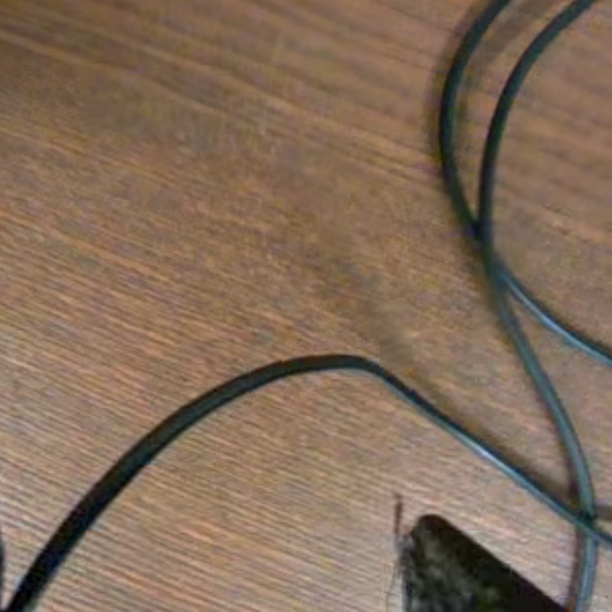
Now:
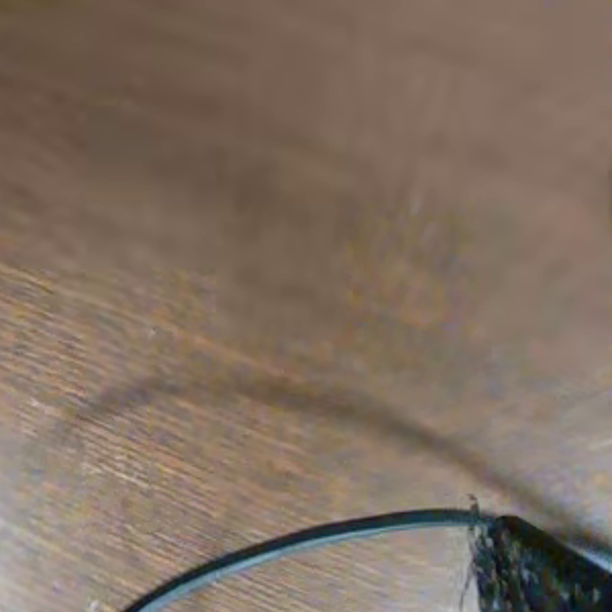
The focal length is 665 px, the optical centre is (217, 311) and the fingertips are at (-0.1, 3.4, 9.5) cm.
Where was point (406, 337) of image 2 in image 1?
[254, 241]
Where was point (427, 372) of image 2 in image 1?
[271, 270]
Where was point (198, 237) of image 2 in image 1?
[82, 155]
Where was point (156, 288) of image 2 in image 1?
[44, 199]
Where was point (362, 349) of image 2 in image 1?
[215, 251]
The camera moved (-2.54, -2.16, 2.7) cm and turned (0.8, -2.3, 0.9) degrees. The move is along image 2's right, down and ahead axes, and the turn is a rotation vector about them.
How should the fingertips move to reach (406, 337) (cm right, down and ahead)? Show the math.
Same point in image 1: (254, 241)
Lens distortion: small
Corrected for the turn = (254, 241) rotated by (-0.8, 2.3, -0.9) degrees = (280, 249)
Parallax in x = 280 − 406 = -126 px
Pixels from centre = 280 − 217 = 63 px
Depth = (focal length × move right − pixels from centre × move ahead) / parallax = (665 × (-2.54) − 63 × 2.7) / (-126) = (-1689.1 − 170.1) / (-126) = -1859.2 / (-126) = 14.8 cm
Right of the camera = (x − centre x) × depth / focal length = (406 − 217) × 14.8 / 665 = 4.2 cm
Down from the camera = (y − centre y) × depth / focal length = (337 − 311) × 14.8 / 665 = 0.6 cm
From the fingertips = (right, down, depth) − fingertips = (4.2, 0.6, 14.8) − (-0.1, 3.4, 9.5) = (4.3, -2.8, 5.3) cm
Is that point where the fingertips would close? no
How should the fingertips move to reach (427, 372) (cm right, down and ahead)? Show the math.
Same point in image 1: (271, 270)
Lens distortion: small
Corrected for the turn = (271, 270) rotated by (-0.8, 2.3, -0.9) degrees = (297, 278)
Parallax in x = 297 − 427 = -130 px
Pixels from centre = 297 − 217 = 80 px
Depth = (focal length × move right − pixels from centre × move ahead) / parallax = (665 × (-2.54) − 80 × 2.7) / (-130) = (-1689.1 − 216) / (-130) = -1905.1 / (-130) = 14.7 cm
Right of the camera = (x − centre x) × depth / focal length = (427 − 217) × 14.7 / 665 = 4.6 cm
Down from the camera = (y − centre y) × depth / focal length = (372 − 311) × 14.7 / 665 = 1.3 cm
From the fingertips = (right, down, depth) − fingertips = (4.6, 1.3, 14.7) − (-0.1, 3.4, 9.5) = (4.7, -2.1, 5.2) cm
Is that point where the fingertips would close? no
